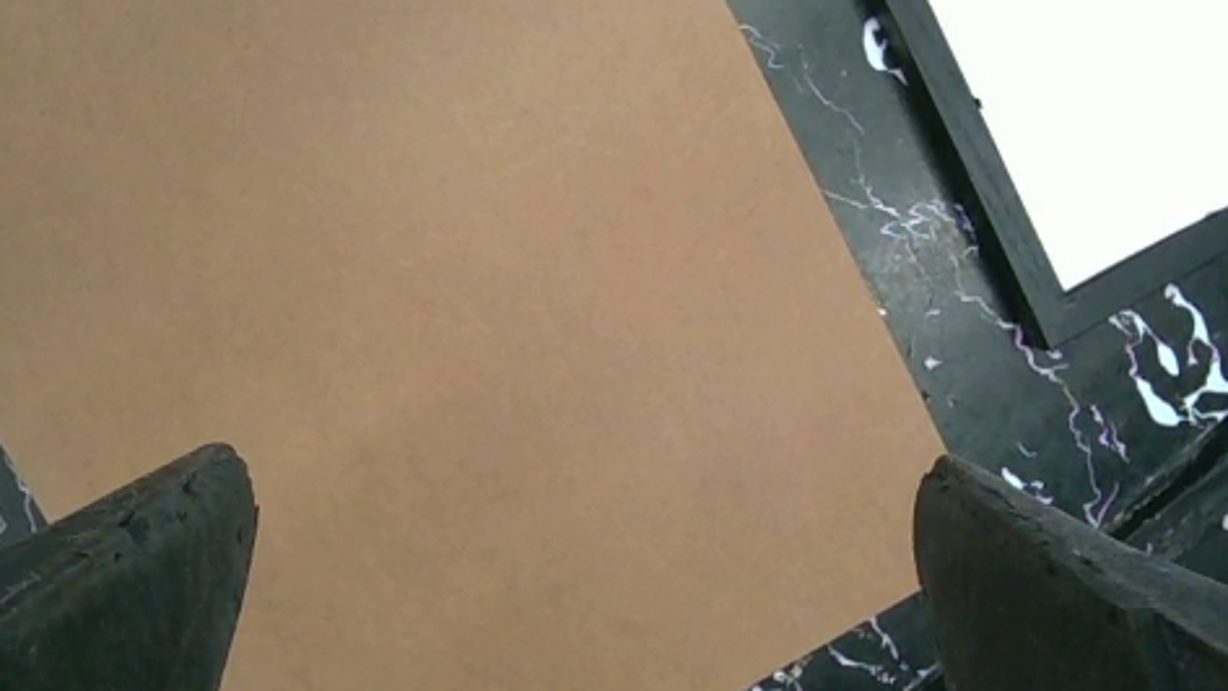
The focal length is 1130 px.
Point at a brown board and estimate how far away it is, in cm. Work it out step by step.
Pixel: (349, 196)
Opposite edges: (6, 445), (738, 31)
Apparent span = √((738 − 6)² + (445 − 31)²) = 841 px
True span ≈ 30.2 cm
Depth = focal length × true span / apparent span = 1130 × 30.2 / 841 = 40.6 cm
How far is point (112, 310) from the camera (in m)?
0.394
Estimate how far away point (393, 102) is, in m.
0.401
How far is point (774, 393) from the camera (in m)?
0.426
